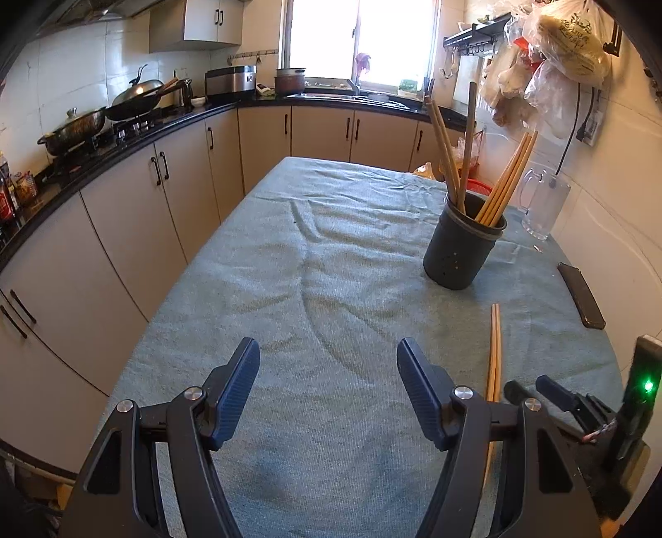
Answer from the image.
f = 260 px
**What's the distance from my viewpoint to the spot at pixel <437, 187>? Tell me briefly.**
Somewhere near 52.6 centimeters.

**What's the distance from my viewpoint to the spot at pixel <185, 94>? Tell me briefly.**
Somewhere near 115.3 centimeters.

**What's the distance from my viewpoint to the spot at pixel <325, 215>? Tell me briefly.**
Somewhere near 38.5 centimeters.

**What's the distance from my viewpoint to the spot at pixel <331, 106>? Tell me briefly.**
Somewhere near 120.5 centimeters.

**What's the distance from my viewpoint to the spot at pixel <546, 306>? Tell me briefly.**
Somewhere near 28.5 centimeters.

